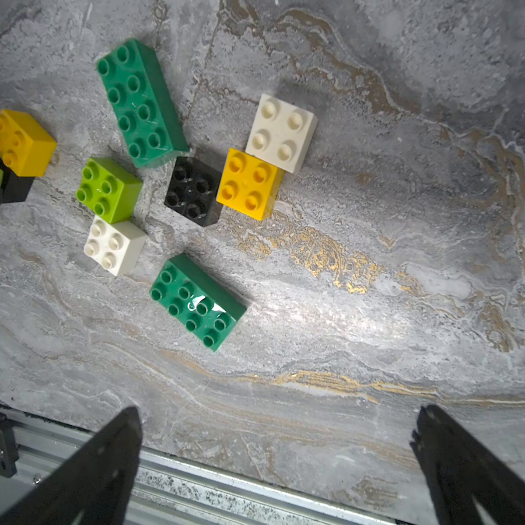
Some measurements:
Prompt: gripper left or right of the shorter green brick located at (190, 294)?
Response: right

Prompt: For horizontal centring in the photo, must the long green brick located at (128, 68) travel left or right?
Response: right

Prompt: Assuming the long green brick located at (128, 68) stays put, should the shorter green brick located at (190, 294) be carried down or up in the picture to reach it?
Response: up

